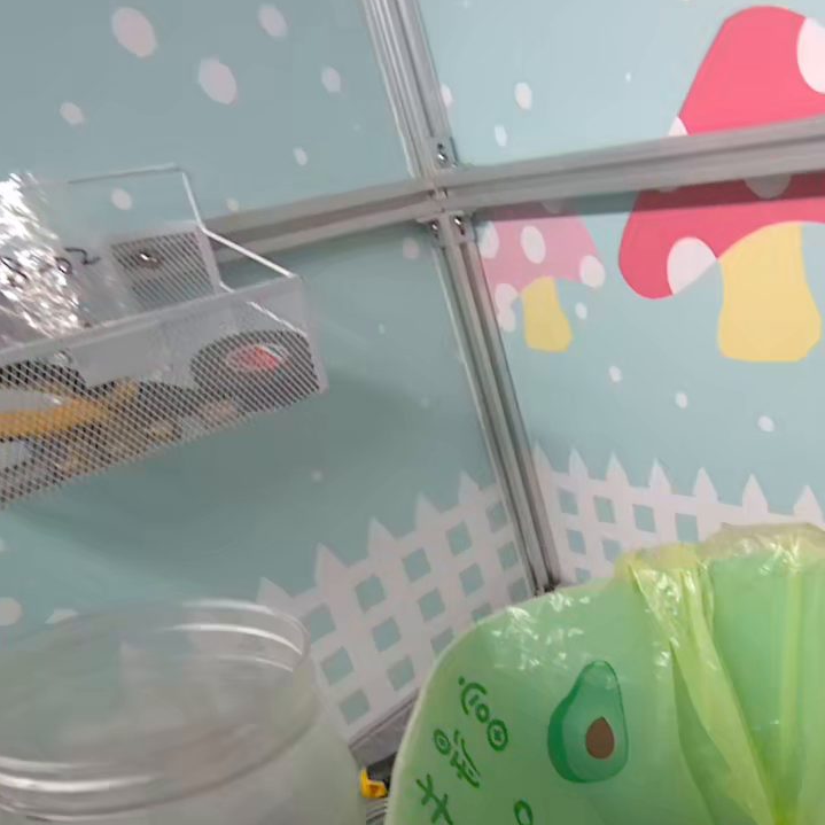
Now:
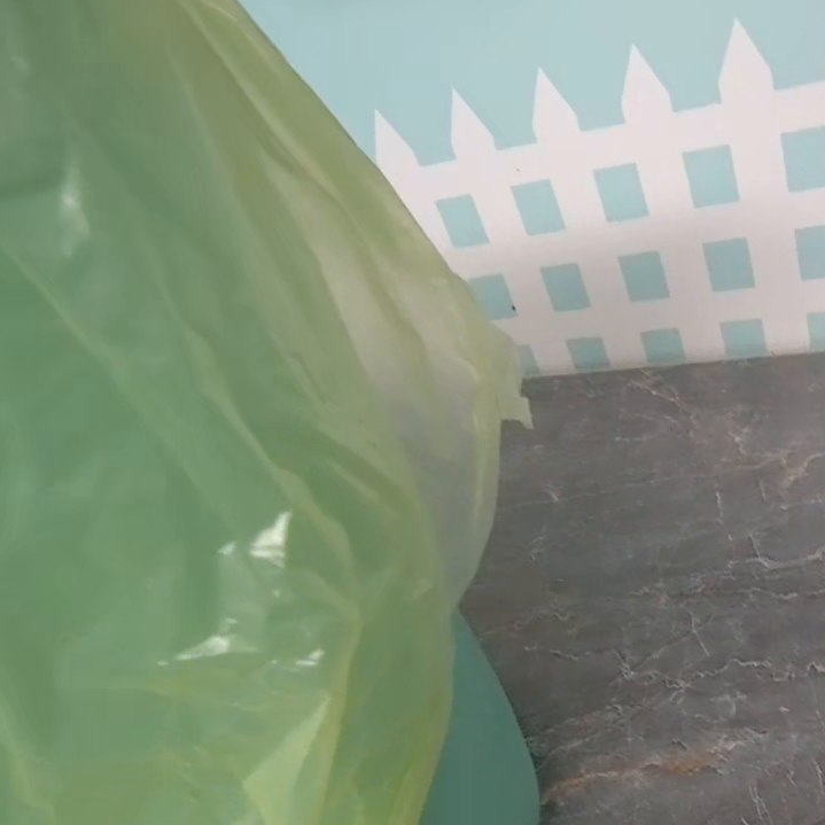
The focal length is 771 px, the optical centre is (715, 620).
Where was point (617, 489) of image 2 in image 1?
out of view
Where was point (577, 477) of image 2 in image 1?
out of view
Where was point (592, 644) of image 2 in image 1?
out of view
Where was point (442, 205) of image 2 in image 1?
out of view
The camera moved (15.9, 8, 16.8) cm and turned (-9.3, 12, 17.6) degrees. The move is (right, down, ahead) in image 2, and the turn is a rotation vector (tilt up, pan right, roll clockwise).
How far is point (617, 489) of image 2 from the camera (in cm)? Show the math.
Match in image 1: out of view, so can't triangulate
Depth ≈ 43.4 cm
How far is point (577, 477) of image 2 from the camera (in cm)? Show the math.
Match in image 1: out of view, so can't triangulate
Depth ≈ 45.1 cm
